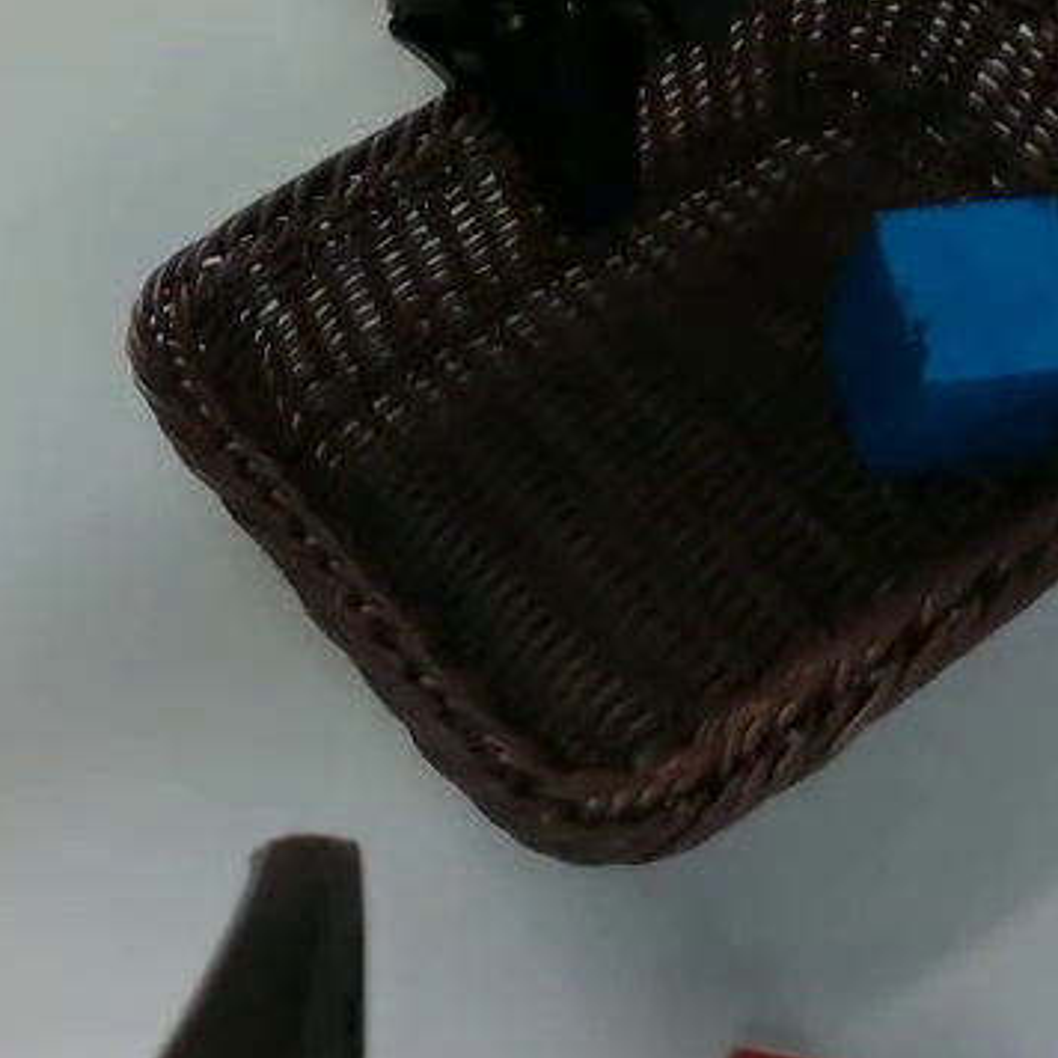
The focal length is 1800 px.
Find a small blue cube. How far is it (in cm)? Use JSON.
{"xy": [970, 346], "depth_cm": 44.5}
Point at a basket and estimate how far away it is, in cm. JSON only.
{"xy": [542, 465], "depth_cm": 49.1}
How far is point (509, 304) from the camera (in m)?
0.52
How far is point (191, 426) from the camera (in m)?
0.43
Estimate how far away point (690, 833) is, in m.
0.38
